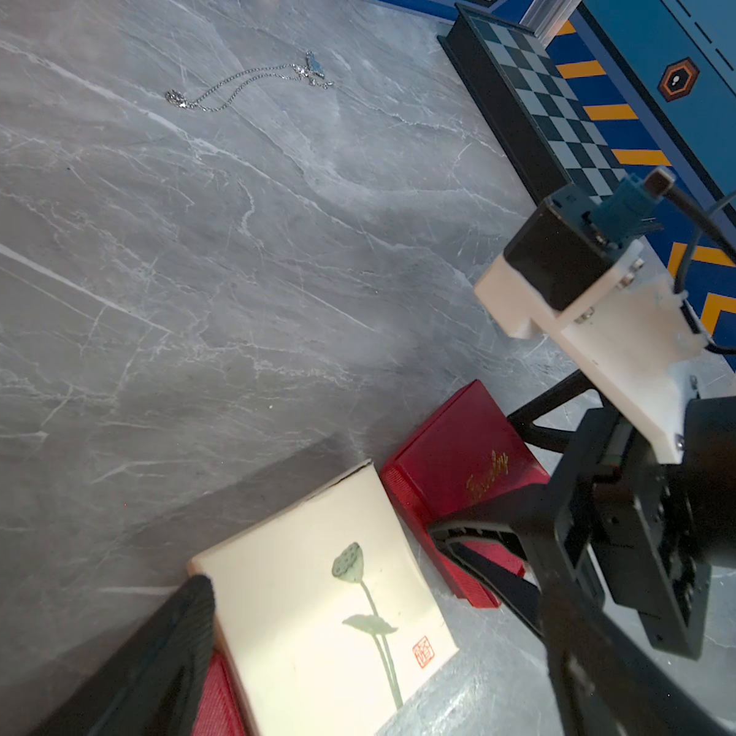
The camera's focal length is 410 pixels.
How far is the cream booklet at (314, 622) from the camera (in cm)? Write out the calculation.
Physical size: about 8.5 cm
Edges: (230, 661), (421, 574)
Size in the image = sqrt((421 - 230)^2 + (661 - 574)^2) = 210 px
Depth = focal length * physical size / size in the image = 410 * 8.5 / 210 = 16.6 cm
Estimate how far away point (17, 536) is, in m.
0.163
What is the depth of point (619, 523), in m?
0.133
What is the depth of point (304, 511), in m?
0.181
